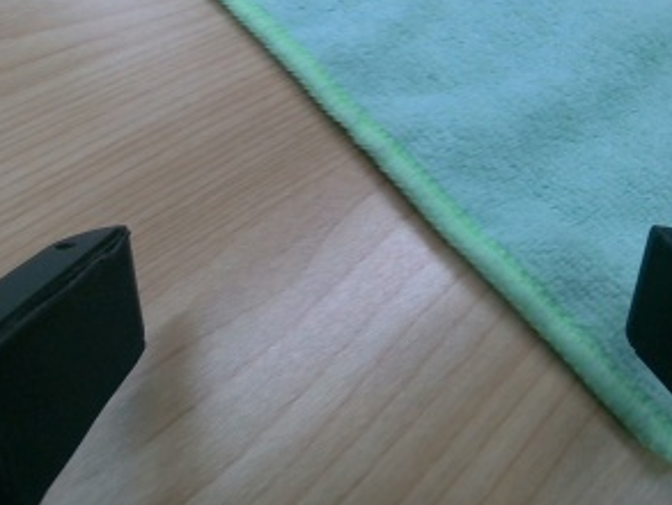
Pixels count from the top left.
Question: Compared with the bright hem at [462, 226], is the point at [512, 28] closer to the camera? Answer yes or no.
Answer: No.

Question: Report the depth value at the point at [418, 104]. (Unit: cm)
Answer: It's roughly 13.9 cm from the lens.

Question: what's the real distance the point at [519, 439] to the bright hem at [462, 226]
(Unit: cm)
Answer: 5.0 cm

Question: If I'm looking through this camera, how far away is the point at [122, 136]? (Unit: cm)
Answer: It's about 13.1 cm away.

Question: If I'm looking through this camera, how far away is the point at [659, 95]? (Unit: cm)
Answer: Somewhere near 14.4 cm.

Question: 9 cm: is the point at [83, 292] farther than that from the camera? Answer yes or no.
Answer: No.

